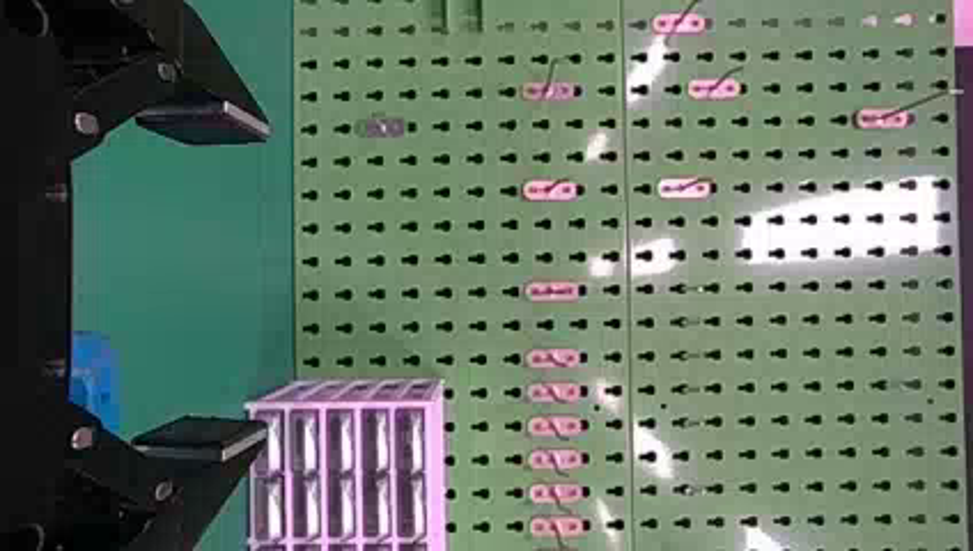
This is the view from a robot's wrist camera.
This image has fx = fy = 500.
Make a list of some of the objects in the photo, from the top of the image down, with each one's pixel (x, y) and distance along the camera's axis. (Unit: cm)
- pink pegboard hook: [533, 90], 74.5 cm
- pink pegboard hook: [868, 118], 73.5 cm
- pink pegboard hook: [689, 187], 73.8 cm
- pink pegboard hook: [540, 189], 73.5 cm
- green pegboard: [664, 283], 73.4 cm
- pink pegboard hook: [538, 292], 74.0 cm
- pink pegboard hook: [538, 359], 73.7 cm
- blue plastic object: [92, 384], 23.7 cm
- pink pegboard hook: [556, 391], 73.2 cm
- pink pegboard hook: [545, 425], 73.1 cm
- pink pegboard hook: [540, 460], 73.4 cm
- pink drawer organizer: [345, 464], 57.4 cm
- pink pegboard hook: [540, 494], 73.3 cm
- pink pegboard hook: [542, 526], 73.4 cm

